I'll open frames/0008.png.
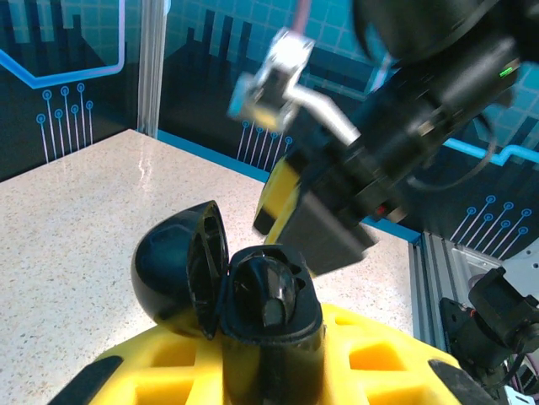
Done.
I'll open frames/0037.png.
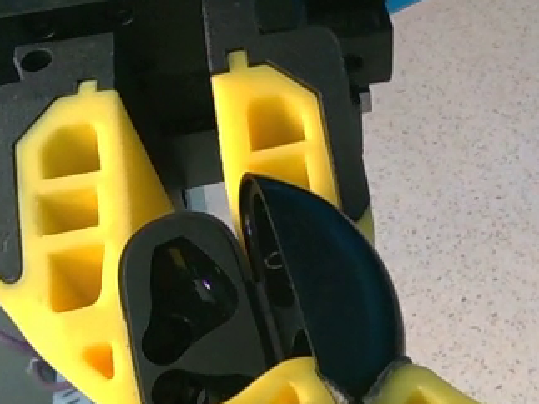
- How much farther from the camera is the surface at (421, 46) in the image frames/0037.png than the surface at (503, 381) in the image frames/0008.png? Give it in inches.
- 9.7 inches
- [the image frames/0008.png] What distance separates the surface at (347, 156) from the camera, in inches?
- ~7.1 inches
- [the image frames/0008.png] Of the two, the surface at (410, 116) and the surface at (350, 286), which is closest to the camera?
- the surface at (410, 116)
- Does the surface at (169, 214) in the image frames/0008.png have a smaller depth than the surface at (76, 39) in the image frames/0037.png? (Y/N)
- N
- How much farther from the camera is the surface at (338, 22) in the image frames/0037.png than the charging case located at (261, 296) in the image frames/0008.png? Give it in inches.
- 3.6 inches
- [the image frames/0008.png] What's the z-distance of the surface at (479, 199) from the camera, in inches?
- ~26.9 inches
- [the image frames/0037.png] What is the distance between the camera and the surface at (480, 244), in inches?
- ~20.1 inches
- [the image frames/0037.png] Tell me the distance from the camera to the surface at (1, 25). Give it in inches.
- ~5.4 inches
